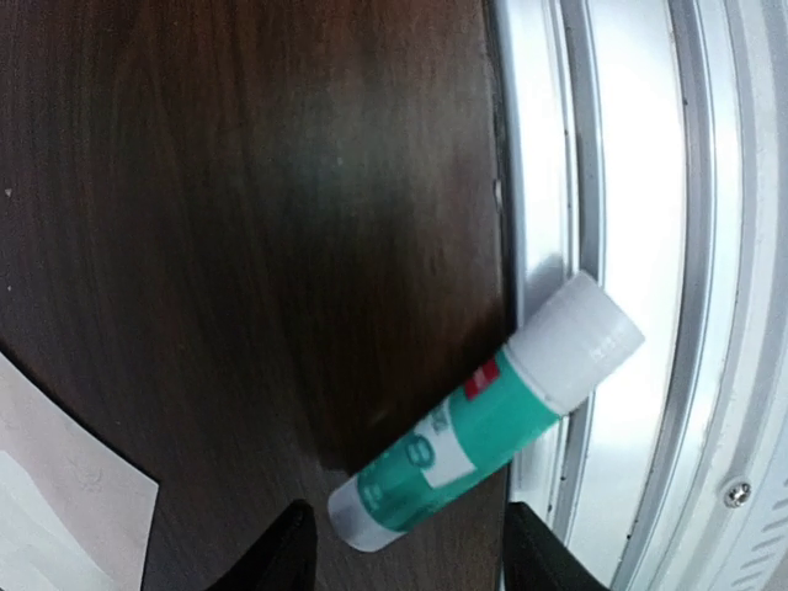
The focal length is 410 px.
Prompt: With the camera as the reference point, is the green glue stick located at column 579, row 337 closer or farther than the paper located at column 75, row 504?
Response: closer

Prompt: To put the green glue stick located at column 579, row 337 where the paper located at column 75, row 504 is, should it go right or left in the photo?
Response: left

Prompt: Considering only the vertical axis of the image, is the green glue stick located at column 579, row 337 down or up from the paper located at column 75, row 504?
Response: up

